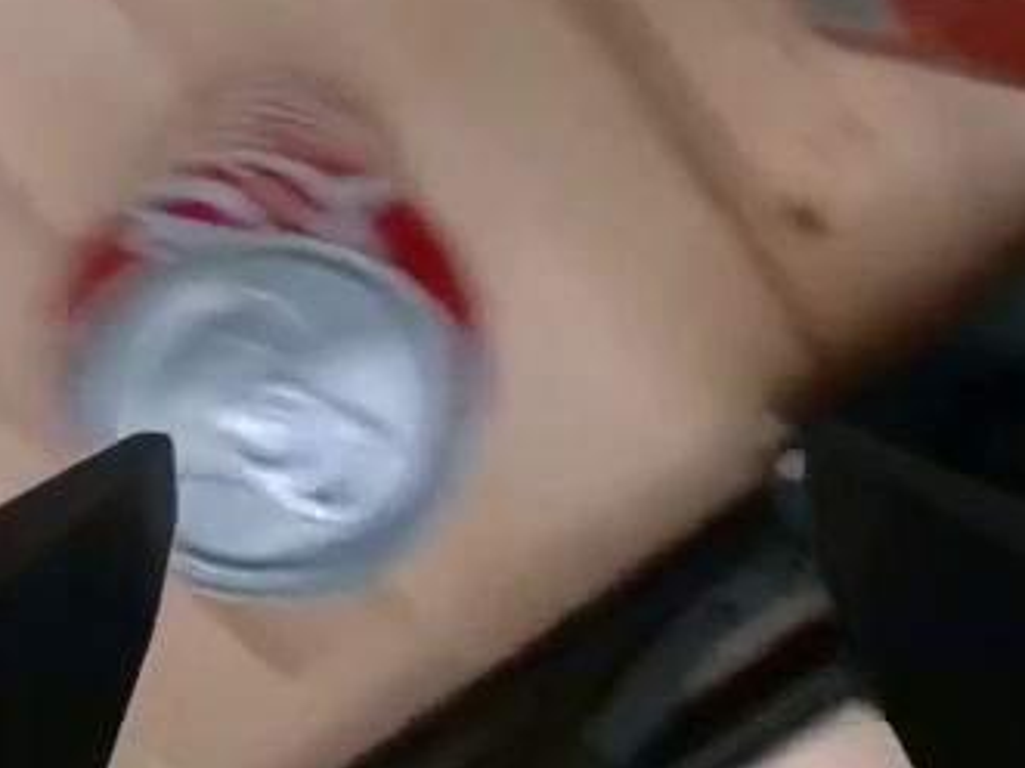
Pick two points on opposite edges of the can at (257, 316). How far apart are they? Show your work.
True span ≈ 5.9 cm
Edges: (156, 182), (419, 530)
Apparent span = √((419 − 156)² + (530 − 182)²) = 436 px
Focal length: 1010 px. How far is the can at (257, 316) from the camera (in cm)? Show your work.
Depth = focal length × true span ÷ apparent span = 1010 × 5.9 ÷ 436 = 13.7 cm
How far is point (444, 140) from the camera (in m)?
0.243
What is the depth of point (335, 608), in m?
0.284
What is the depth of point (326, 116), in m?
0.235
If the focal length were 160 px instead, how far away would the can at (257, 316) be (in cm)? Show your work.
Depth = focal length × true span ÷ apparent span = 160 × 5.9 ÷ 436 = 2.2 cm
